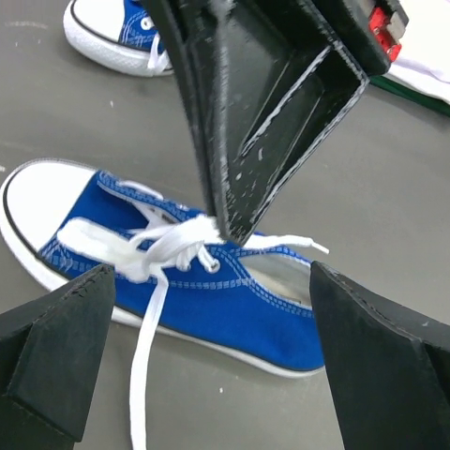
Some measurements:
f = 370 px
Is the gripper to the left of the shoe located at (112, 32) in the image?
No.
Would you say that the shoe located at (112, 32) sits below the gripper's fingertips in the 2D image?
No.
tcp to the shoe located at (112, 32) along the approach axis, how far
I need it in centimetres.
Approx. 27.1 centimetres.
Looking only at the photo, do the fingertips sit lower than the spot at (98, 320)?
No.
